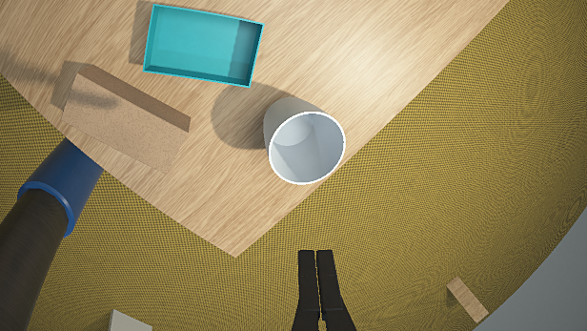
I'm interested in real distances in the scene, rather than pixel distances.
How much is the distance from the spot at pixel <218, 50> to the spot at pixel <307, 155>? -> 15 centimetres
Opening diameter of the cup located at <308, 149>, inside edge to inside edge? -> 7 centimetres
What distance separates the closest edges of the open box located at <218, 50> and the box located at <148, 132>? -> 3 centimetres
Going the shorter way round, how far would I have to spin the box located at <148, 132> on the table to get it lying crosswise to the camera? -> 35°
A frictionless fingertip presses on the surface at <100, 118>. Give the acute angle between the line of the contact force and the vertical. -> 0°
